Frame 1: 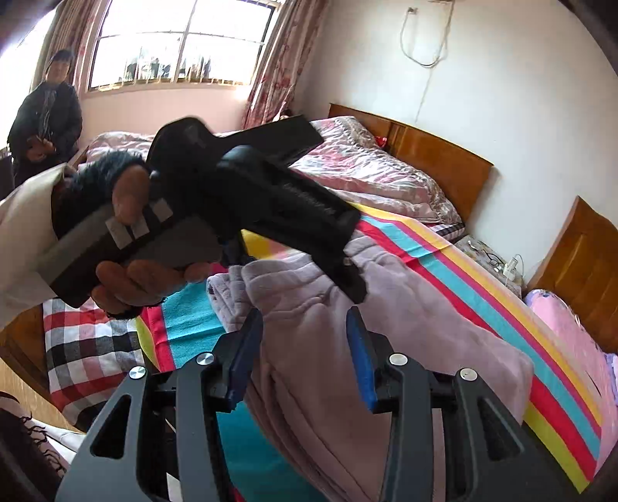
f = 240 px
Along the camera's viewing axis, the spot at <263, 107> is 1.855 meters out.
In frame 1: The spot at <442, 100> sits 1.227 meters from the camera.
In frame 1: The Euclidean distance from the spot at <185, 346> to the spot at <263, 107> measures 2.215 meters.
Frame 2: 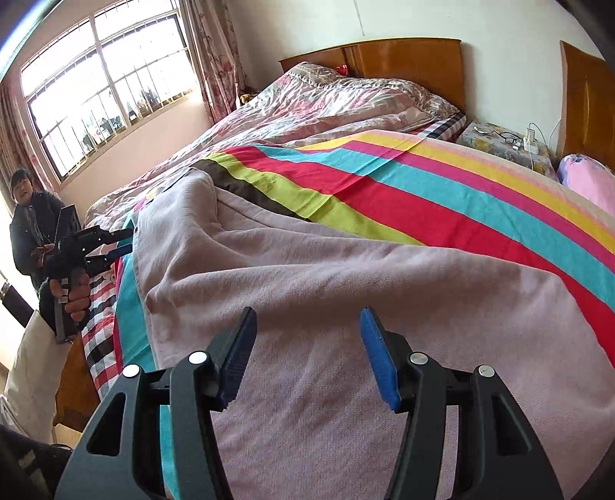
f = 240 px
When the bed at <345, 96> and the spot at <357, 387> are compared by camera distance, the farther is the bed at <345, 96>.
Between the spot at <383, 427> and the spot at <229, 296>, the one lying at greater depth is the spot at <229, 296>.
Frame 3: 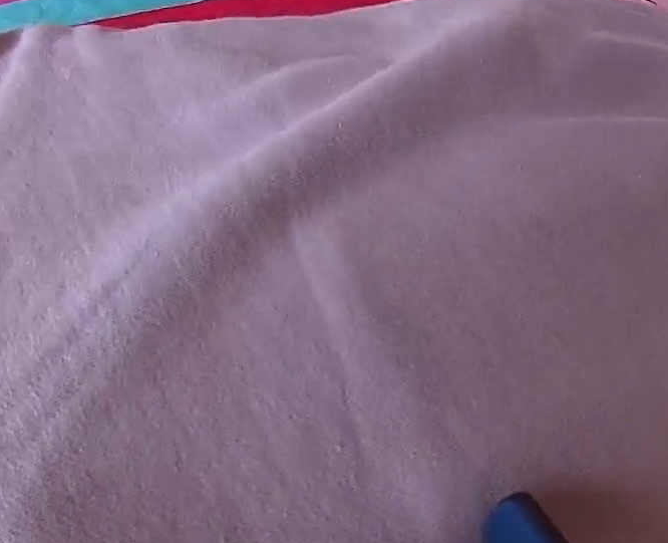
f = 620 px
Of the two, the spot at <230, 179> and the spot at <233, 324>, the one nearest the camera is the spot at <233, 324>.
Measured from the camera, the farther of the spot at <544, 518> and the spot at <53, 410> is the spot at <53, 410>.
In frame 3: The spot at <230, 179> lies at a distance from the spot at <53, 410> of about 0.084 meters.
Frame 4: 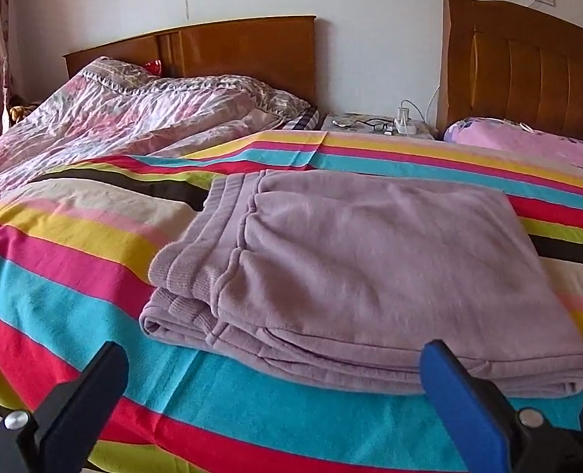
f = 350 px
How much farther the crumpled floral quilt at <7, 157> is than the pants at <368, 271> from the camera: 0.827 meters.
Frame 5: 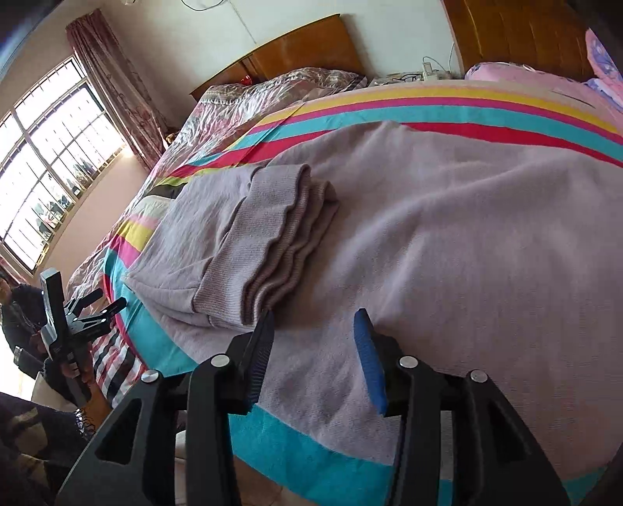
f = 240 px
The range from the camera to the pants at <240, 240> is 0.177 meters.
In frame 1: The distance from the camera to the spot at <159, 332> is 0.194 meters.
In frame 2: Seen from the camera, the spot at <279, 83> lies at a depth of 1.388 meters.
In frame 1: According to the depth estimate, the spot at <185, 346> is 0.192 meters from the camera.
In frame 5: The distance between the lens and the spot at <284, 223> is 0.176 meters.
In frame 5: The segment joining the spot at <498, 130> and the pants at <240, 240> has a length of 0.304 meters.
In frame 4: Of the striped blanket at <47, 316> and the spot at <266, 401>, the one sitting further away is the striped blanket at <47, 316>.
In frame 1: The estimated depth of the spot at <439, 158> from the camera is 1.353 meters.
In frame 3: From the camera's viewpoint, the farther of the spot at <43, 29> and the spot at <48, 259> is the spot at <43, 29>.
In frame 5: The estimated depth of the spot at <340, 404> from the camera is 0.112 meters.
